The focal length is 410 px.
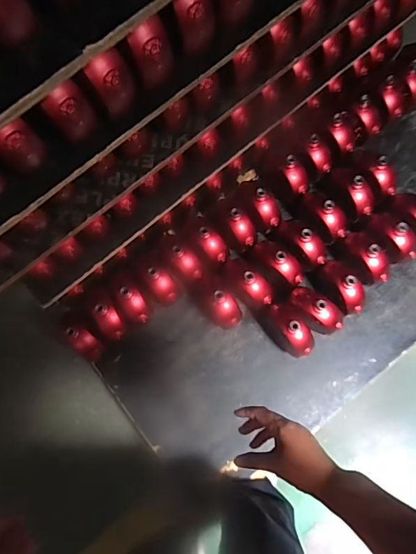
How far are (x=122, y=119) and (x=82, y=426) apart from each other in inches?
35.71

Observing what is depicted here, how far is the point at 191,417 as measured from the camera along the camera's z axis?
103.5 centimetres

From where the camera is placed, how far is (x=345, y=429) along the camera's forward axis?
111.3 centimetres

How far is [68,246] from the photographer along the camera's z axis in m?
0.829

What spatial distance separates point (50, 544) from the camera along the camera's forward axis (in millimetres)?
1098

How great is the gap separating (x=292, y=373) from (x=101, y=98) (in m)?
0.766

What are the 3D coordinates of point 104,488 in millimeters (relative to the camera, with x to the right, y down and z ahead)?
(-284, 583, 1124)

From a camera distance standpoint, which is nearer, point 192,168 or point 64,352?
point 192,168

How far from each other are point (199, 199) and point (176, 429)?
0.621m

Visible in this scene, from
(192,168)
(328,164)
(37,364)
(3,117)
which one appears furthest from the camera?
(37,364)

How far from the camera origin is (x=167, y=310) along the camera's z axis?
1.063 metres

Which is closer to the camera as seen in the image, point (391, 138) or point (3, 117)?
point (3, 117)

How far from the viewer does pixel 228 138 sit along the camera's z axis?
91.2 centimetres

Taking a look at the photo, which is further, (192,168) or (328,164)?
(328,164)

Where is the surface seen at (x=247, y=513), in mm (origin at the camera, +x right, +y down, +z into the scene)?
(74, 443, 765)

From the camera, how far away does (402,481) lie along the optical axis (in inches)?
42.54

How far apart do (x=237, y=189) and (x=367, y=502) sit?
86.5 centimetres

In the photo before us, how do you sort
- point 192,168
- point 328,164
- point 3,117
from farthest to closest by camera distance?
point 328,164 > point 192,168 > point 3,117

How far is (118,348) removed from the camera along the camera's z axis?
106.0 centimetres

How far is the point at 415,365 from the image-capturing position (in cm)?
114.8

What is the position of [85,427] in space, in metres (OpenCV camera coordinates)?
(-0.349, 0.431, 1.169)

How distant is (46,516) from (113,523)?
0.185 metres

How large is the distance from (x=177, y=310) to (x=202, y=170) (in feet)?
1.182
